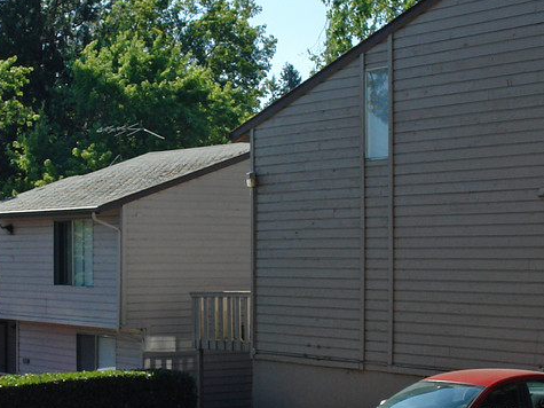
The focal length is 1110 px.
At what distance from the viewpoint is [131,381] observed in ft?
73.7

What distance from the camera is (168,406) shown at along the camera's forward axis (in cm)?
2285

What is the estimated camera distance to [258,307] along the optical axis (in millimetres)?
22444

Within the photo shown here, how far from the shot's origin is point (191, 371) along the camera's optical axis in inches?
991

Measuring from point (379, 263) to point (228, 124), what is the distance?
1279 inches

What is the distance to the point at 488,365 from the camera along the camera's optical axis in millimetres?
18319

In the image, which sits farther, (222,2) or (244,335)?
(222,2)

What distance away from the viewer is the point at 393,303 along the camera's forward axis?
19.7 meters

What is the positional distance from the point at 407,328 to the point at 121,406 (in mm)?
6266

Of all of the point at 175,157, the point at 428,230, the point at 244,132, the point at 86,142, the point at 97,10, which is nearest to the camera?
the point at 428,230

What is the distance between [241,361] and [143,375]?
289cm

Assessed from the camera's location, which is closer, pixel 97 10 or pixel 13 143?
pixel 13 143

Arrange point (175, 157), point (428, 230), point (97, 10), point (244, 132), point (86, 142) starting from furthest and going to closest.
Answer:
point (97, 10), point (86, 142), point (175, 157), point (244, 132), point (428, 230)

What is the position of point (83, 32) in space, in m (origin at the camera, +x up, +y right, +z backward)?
(8.90, -9.80, -57.55)

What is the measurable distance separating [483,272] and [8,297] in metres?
14.8

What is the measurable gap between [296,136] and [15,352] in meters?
13.5

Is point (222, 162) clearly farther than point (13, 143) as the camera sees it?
No

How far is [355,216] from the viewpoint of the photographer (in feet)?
67.4

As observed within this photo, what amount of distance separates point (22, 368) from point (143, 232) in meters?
6.55

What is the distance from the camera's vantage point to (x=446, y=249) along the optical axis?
1902 cm

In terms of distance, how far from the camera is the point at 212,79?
194 ft

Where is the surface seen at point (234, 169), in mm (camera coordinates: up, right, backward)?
(838, -923, -26972)

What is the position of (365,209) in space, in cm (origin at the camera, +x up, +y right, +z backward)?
(-10, 165, -2036)
